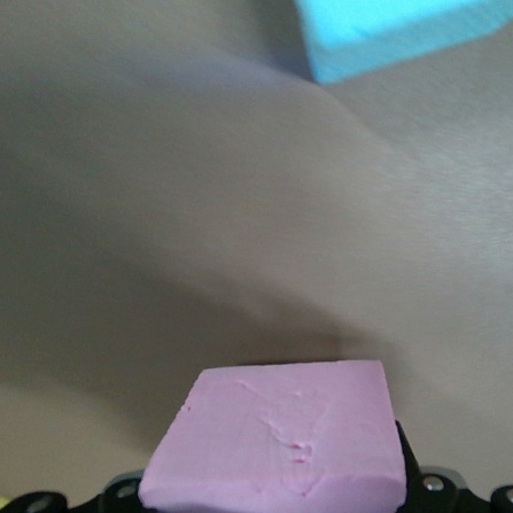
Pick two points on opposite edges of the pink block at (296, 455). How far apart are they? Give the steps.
Real span ≈ 6.3 cm
Edge pixels: (153, 455), (402, 455)
Span in pixels = 402 - 153 = 249 px
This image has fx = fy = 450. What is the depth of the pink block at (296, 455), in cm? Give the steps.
Depth = focal length · real span / span in pixels = 450 · 6.3 / 249 = 11.4 cm
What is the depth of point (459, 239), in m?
0.164
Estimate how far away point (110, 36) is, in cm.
14.3
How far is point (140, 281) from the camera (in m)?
0.166
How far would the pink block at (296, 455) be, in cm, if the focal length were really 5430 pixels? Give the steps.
Depth = focal length · real span / span in pixels = 5430 · 6.3 / 249 = 137.4 cm
